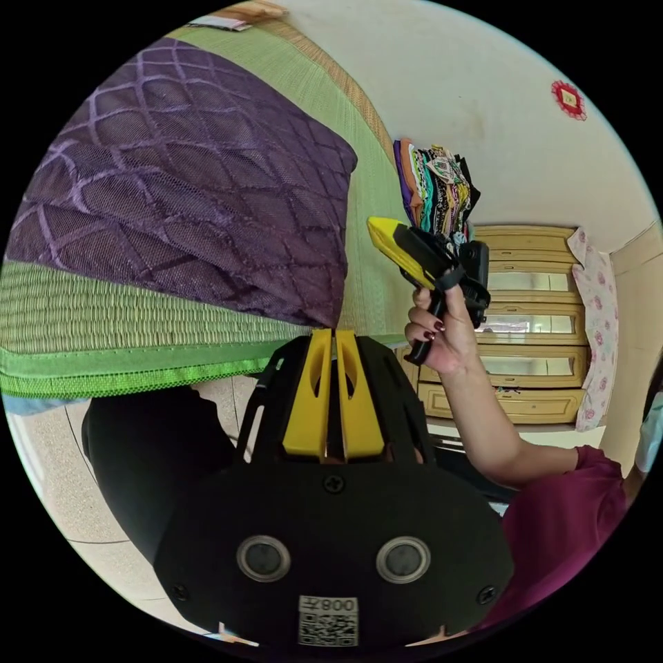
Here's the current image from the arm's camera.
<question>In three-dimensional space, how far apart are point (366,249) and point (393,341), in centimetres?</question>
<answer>~29.4 centimetres</answer>
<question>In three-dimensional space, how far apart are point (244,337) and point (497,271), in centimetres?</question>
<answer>~253.4 centimetres</answer>
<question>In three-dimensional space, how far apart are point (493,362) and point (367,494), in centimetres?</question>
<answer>~251.4 centimetres</answer>
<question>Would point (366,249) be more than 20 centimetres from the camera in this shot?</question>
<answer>Yes</answer>
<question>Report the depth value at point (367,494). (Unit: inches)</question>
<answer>~1.8 inches</answer>
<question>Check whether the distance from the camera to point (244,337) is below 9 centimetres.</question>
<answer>No</answer>
